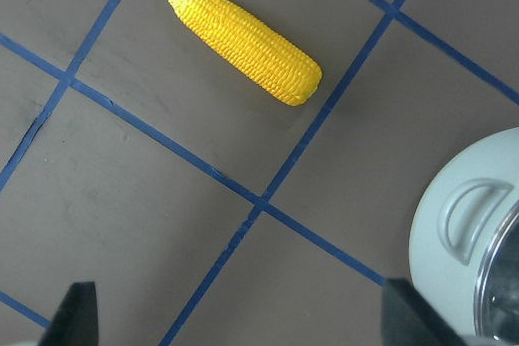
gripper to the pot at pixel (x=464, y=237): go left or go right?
I'm going with right.
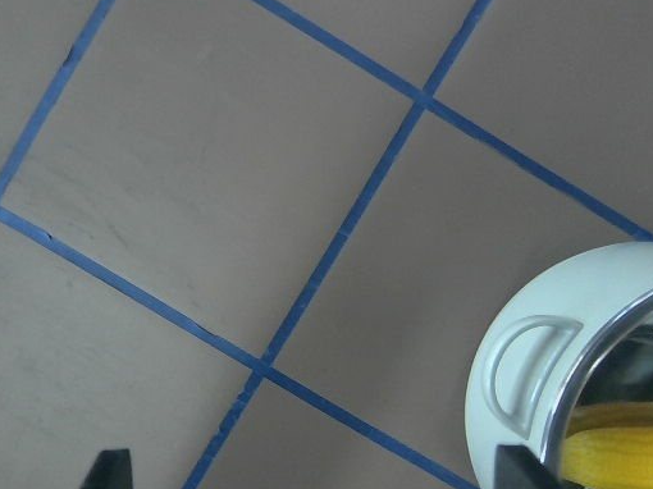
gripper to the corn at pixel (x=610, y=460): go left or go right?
I'm going with right.
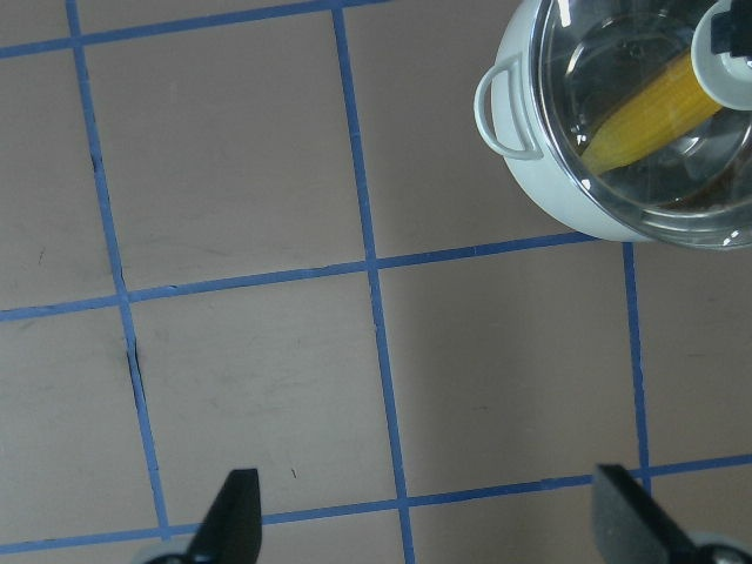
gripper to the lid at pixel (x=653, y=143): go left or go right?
I'm going with right.
